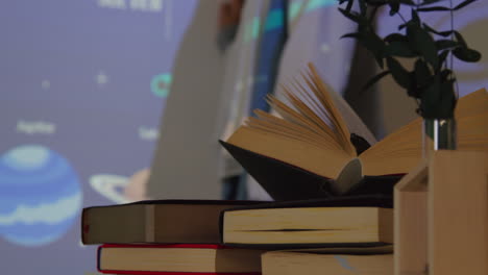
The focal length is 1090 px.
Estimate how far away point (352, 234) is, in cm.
110.8
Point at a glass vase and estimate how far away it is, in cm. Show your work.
Pixel: (439, 135)
Opposite edges: (422, 146), (455, 124)
Size in pixels = √((455 - 422)² + (146 - 124)²) = 40 px
True size ≈ 3.9 cm
Depth = focal length × true size / size in pixels = 1090 × 3.9 / 40 = 106.3 cm
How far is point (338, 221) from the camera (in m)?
1.130
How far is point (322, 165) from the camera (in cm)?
137.1
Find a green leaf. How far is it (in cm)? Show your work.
Pixel: (422, 44)
Opposite edges: (409, 25), (437, 64)
Size in pixels = √((437 - 409)² + (64 - 25)²) = 48 px
True size ≈ 4.7 cm
Depth = focal length × true size / size in pixels = 1090 × 4.7 / 48 = 106.7 cm
